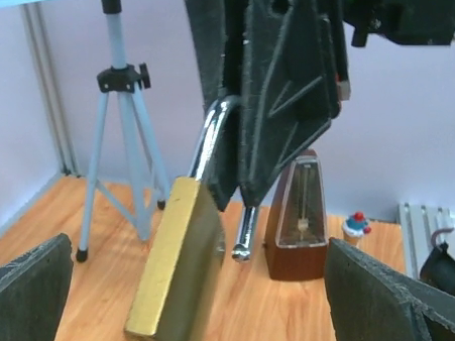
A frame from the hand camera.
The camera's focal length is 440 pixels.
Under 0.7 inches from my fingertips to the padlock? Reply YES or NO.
NO.
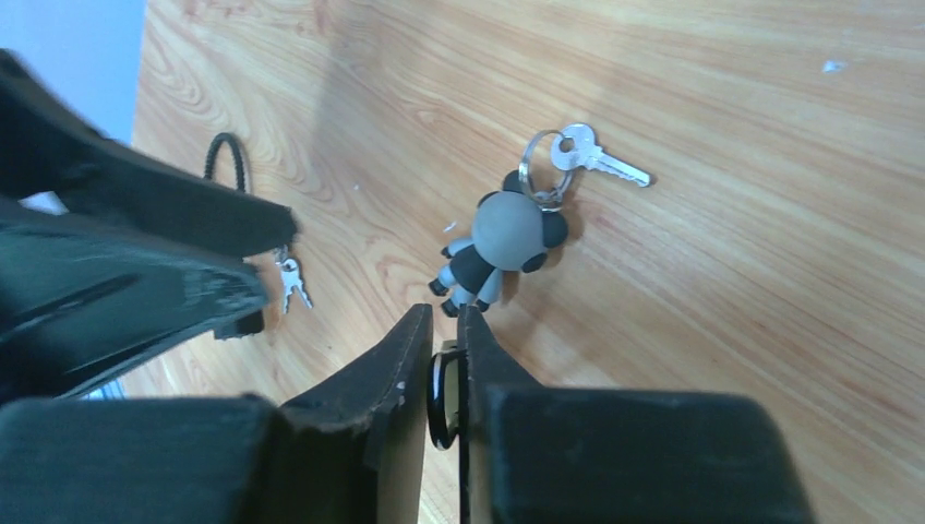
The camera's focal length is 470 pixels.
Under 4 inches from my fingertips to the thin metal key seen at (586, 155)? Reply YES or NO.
YES.
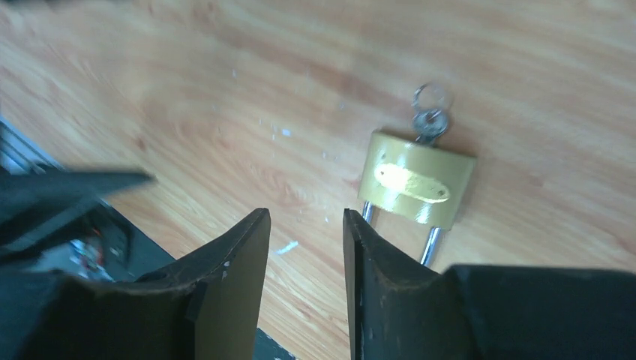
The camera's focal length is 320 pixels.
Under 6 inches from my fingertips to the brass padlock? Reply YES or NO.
YES.
